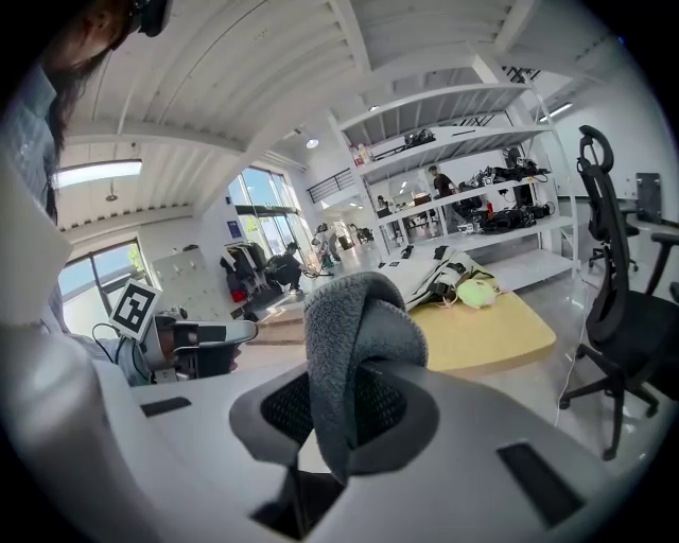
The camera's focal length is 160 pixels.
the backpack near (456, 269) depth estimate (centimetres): 40.6
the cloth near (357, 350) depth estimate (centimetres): 7.7
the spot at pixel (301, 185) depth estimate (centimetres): 676.0
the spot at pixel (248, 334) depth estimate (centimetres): 19.0
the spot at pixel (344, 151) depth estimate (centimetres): 108.5
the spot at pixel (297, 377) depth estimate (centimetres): 7.1
